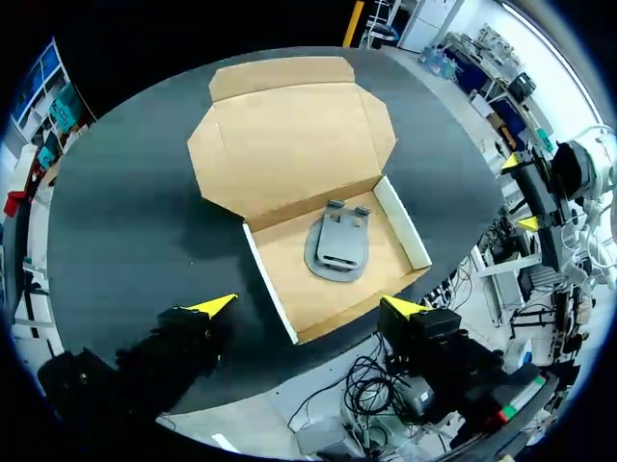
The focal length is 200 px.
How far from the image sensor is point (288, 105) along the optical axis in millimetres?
204

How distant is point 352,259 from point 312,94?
20.7 cm

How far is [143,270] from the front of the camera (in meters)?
0.21

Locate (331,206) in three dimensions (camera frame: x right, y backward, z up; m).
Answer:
(0.027, -0.258, 0.025)

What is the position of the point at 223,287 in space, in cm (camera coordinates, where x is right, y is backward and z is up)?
(-10.6, -22.4, -7.5)

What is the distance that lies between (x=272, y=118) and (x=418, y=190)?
10.41 inches

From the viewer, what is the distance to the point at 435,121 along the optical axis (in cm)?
40.7

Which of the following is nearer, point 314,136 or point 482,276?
point 314,136

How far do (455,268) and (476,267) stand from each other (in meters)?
1.38

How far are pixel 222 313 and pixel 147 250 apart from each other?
0.757 feet

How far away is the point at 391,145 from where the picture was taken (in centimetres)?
25.6

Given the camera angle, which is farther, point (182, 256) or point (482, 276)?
point (482, 276)

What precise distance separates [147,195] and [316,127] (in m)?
0.27

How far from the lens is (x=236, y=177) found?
0.20 meters

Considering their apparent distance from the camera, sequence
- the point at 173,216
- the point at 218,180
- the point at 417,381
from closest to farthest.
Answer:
the point at 218,180
the point at 173,216
the point at 417,381

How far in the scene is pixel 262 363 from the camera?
202mm

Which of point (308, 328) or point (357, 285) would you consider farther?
point (357, 285)

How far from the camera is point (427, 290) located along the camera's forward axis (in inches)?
10.35

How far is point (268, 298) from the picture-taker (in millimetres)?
229

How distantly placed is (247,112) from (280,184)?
92 millimetres

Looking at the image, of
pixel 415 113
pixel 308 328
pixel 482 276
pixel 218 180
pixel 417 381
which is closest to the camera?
pixel 218 180

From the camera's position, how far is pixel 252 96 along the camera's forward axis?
189 millimetres

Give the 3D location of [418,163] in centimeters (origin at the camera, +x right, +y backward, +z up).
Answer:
(20.9, -33.9, 12.1)
